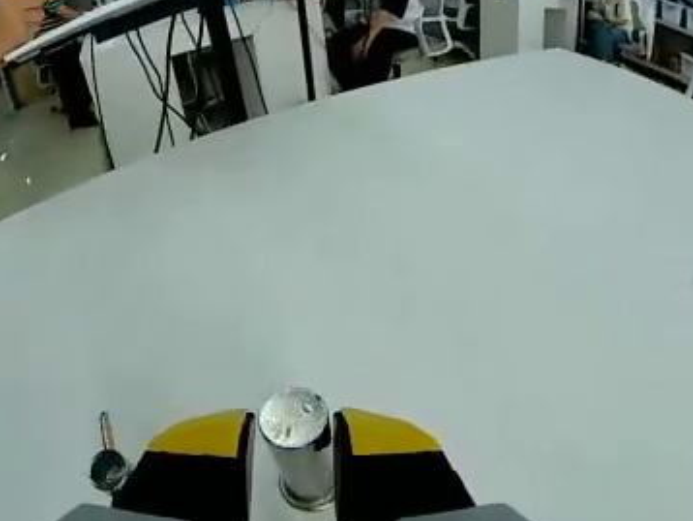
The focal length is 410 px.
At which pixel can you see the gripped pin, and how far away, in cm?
[299, 436], 10.3 cm

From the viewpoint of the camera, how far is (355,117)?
1.408ft

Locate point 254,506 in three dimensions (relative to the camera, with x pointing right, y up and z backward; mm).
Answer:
(-32, -98, -139)

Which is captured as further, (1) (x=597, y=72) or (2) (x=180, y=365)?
(1) (x=597, y=72)

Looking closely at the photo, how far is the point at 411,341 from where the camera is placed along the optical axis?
0.202 m

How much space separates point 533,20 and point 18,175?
4.070 metres

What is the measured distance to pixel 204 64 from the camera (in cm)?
193.3

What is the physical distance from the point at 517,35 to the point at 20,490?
11.291ft

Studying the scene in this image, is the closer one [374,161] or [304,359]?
[304,359]

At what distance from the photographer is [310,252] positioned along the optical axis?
257 millimetres

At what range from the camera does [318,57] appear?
1839 mm

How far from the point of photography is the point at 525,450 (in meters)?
0.152

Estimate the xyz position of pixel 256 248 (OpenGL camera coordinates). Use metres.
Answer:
(-0.058, 0.007, -0.263)

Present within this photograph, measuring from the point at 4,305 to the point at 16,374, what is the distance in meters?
0.079

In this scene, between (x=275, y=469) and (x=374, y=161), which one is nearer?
(x=275, y=469)

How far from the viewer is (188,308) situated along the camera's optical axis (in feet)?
0.730

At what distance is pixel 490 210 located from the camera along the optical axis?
0.935 ft

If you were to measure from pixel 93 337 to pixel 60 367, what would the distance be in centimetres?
2.8
